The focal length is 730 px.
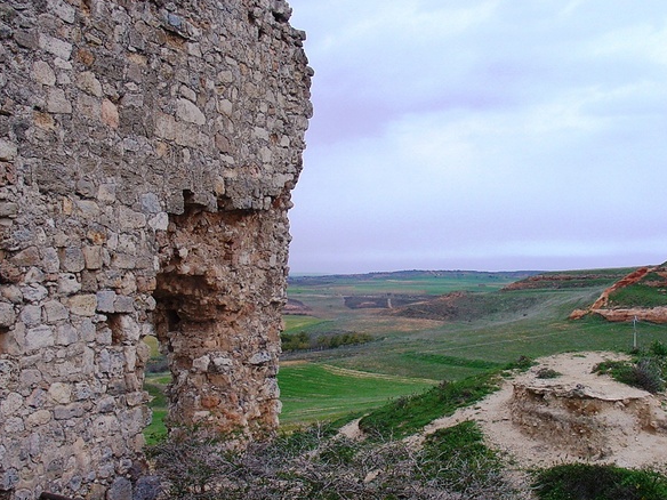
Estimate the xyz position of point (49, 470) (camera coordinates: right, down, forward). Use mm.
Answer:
(-2097, 1634, 5412)

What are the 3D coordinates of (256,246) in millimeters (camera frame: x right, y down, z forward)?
(-872, -44, 8298)

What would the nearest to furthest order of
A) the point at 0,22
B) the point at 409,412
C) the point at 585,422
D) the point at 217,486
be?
the point at 0,22 → the point at 217,486 → the point at 585,422 → the point at 409,412

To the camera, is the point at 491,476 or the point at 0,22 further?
the point at 491,476

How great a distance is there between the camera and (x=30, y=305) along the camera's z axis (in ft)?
17.5

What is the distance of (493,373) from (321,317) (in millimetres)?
51126

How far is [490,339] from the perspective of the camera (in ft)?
112

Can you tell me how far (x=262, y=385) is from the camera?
821cm

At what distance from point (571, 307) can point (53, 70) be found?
38.0 meters

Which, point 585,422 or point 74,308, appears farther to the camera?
point 585,422

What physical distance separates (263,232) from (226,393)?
1833mm

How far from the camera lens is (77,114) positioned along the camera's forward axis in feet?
18.9

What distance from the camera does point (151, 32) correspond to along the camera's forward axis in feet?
21.3

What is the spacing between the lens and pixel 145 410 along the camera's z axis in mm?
6962

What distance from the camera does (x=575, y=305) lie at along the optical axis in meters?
40.6

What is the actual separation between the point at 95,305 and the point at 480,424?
7802 millimetres

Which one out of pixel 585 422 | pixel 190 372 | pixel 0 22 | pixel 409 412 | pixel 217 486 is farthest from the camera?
pixel 409 412

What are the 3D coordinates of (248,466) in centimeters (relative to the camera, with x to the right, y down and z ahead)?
(-68, 173, 584)

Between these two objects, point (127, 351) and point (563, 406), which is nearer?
point (127, 351)

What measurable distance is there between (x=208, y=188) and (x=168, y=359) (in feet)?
7.04

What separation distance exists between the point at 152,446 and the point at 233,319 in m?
1.92

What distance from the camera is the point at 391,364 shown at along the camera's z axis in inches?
1234

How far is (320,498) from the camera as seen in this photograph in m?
5.37
